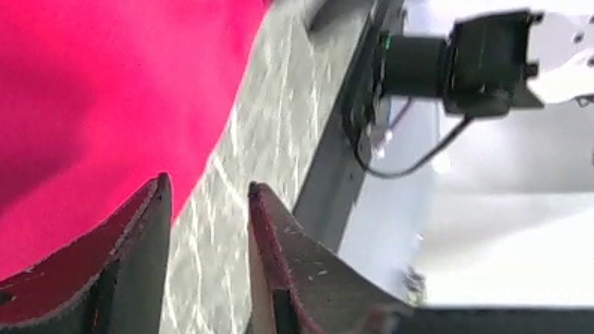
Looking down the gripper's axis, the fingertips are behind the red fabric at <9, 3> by 5.6 cm.
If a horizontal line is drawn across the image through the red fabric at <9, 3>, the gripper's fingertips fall below it.
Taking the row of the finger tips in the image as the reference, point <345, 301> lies below it.
